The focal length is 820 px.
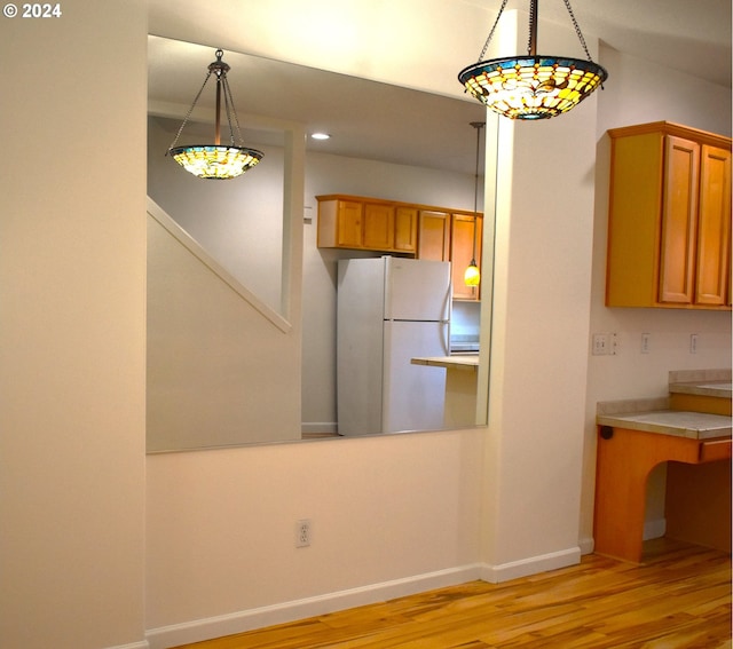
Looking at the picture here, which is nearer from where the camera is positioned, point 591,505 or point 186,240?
point 186,240

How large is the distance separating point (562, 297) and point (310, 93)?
1616 millimetres

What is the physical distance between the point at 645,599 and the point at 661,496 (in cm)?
120

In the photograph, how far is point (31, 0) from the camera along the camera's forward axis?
2.60 meters

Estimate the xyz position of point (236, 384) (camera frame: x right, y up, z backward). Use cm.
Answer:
(-49, -23, -313)

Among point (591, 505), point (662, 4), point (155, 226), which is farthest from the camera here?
point (591, 505)

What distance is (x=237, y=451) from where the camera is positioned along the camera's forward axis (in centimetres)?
317

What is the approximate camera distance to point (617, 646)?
321cm

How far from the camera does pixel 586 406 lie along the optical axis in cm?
434

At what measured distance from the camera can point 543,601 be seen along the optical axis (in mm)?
3672

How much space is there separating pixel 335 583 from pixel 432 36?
2390 millimetres

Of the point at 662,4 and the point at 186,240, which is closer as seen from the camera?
the point at 186,240

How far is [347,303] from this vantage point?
3.46 metres

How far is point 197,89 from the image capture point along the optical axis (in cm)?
301

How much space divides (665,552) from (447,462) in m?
1.57

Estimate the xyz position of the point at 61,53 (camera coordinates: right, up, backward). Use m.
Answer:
(-0.98, 0.87, -2.65)

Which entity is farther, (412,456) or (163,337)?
(412,456)

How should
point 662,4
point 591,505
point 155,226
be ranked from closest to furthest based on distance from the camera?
1. point 155,226
2. point 662,4
3. point 591,505

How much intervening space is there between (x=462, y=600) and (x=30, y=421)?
202 cm

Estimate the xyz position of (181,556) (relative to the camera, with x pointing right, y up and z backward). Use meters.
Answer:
(-0.69, -0.86, -3.05)

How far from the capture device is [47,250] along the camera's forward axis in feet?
8.72

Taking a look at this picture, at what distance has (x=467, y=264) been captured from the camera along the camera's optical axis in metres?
3.86

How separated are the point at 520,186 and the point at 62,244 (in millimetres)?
2112
